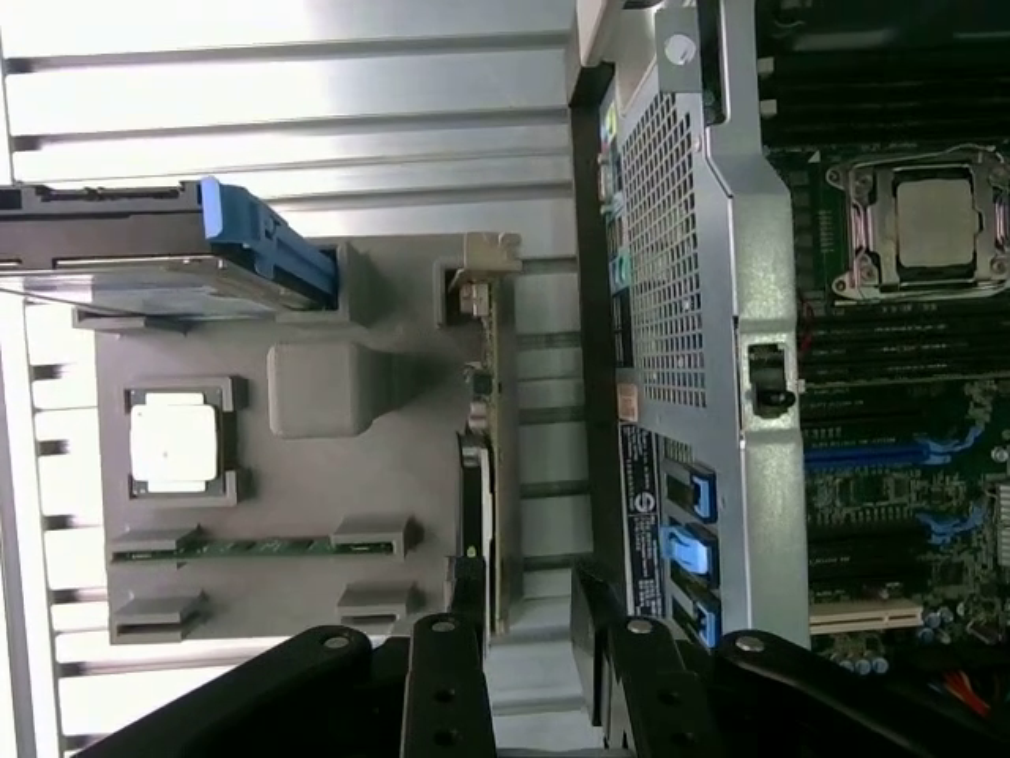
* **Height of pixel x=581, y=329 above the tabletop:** 1.6 cm
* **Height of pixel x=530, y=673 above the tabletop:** 0.0 cm
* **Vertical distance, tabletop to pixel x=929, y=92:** 2.1 cm
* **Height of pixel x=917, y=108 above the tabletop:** 2.1 cm
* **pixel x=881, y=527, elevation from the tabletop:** 1.9 cm
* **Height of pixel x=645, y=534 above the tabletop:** 1.8 cm
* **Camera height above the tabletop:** 33.3 cm
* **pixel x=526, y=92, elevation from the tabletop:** 0.0 cm
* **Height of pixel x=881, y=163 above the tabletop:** 2.3 cm
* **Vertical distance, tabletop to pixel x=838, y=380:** 2.2 cm
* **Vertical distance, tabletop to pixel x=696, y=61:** 15.5 cm
